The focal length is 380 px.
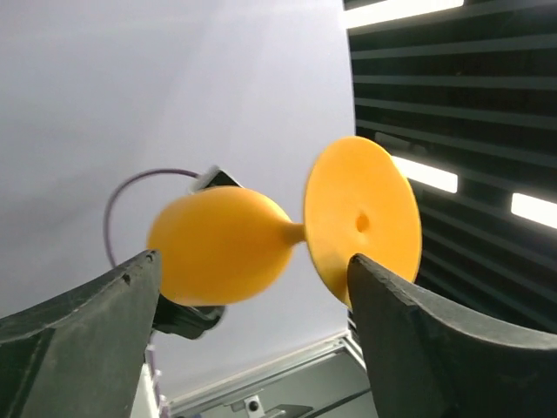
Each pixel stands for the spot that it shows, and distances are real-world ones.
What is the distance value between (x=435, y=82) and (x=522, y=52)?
0.48 m

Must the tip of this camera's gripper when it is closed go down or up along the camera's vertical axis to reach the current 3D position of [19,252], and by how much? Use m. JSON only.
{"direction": "down", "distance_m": 0.057}

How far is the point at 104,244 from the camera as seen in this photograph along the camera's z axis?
2.194 feet

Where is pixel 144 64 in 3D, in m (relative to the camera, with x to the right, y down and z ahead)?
(-0.214, -0.231, 0.591)

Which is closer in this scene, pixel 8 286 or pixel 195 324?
pixel 195 324

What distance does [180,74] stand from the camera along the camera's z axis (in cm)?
61.3

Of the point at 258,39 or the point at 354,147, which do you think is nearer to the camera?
the point at 354,147

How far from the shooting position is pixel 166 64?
1.974ft

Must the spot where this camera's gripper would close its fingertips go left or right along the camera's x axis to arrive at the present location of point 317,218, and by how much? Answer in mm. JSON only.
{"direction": "right", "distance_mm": 26}

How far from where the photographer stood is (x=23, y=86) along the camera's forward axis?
21.55 inches

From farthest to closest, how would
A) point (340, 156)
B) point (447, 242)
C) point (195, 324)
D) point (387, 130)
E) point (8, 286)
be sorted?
point (387, 130)
point (447, 242)
point (8, 286)
point (195, 324)
point (340, 156)

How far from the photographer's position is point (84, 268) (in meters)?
0.68

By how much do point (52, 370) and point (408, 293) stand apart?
8.3 centimetres

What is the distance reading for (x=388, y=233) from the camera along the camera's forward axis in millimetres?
169

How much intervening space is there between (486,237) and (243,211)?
2.20m

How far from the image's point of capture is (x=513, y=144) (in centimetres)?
181.2

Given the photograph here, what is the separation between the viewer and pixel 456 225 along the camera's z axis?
2.25 meters

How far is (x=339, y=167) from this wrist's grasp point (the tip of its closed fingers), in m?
0.05

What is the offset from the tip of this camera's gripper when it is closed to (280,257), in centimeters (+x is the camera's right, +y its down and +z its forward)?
(1.2, 0.8, 6.2)

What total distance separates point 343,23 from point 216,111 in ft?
0.92

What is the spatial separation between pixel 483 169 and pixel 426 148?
0.40 metres

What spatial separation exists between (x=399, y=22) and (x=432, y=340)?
2428 millimetres

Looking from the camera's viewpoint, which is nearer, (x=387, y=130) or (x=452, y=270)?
(x=452, y=270)

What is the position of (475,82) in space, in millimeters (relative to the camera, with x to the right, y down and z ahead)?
(953, -613, 1868)

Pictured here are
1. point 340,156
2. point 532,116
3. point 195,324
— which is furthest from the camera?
point 532,116

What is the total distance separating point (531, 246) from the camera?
1878mm

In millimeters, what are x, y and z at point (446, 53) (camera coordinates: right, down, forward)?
(857, -797, 1972)
